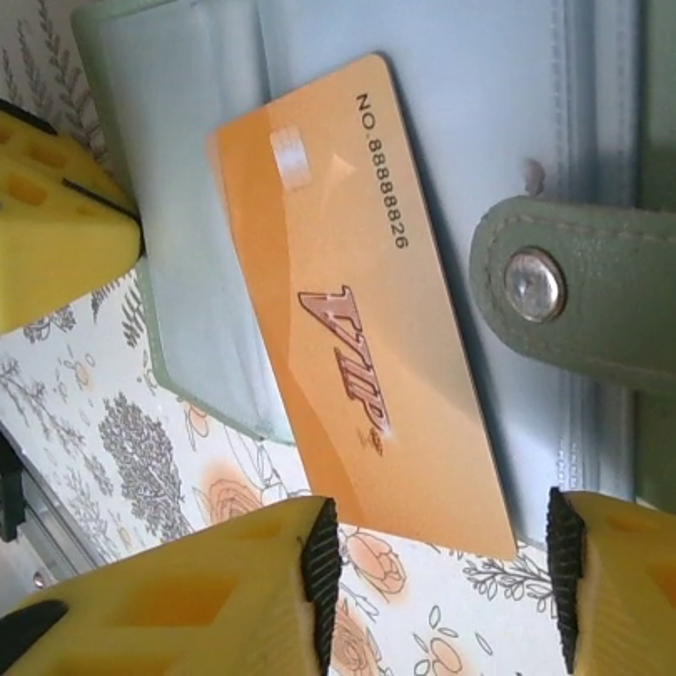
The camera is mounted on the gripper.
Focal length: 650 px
<question>To reach the orange card at column 374, row 327 in this image, which way should the card holder at column 399, row 24 go vertically?</question>
<answer>down</answer>
<question>Would moving the gripper left take it toward the orange card at column 374, row 327? Reply YES or NO.</question>
<answer>YES</answer>
